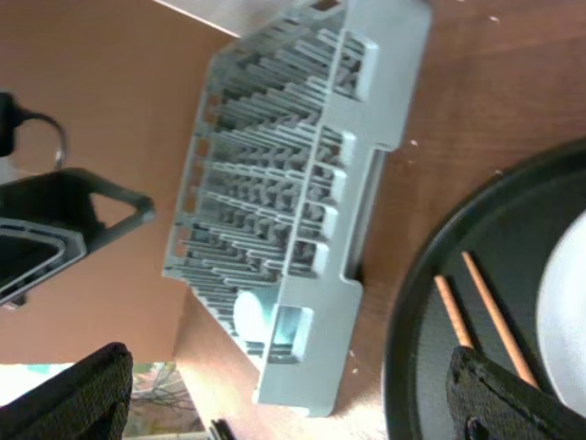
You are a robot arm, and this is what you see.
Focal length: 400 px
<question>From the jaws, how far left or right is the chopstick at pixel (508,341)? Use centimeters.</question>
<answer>It's 16.5 centimetres right.</answer>
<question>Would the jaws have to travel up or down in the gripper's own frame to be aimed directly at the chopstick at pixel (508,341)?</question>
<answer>Shift down.</answer>
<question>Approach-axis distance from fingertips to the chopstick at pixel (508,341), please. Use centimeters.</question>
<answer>I'd say 16.1 centimetres.</answer>
